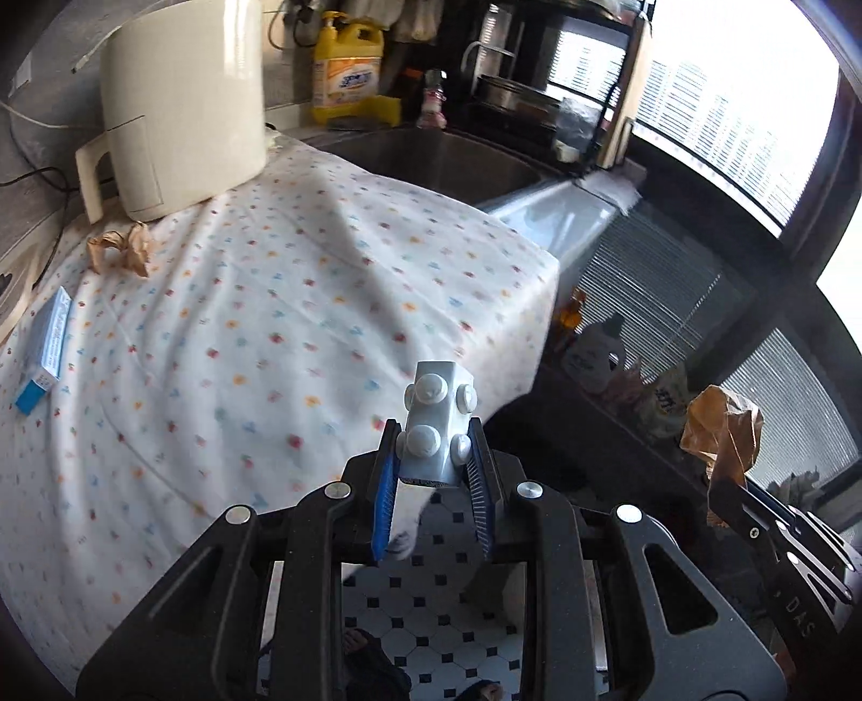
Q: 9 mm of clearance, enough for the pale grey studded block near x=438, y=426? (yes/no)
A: No.
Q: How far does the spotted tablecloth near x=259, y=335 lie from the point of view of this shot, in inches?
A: 7.6
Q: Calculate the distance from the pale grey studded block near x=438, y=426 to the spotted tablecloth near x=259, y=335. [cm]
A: 15.0
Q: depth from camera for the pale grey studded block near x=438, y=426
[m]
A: 0.101
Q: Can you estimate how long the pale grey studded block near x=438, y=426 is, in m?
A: 0.042
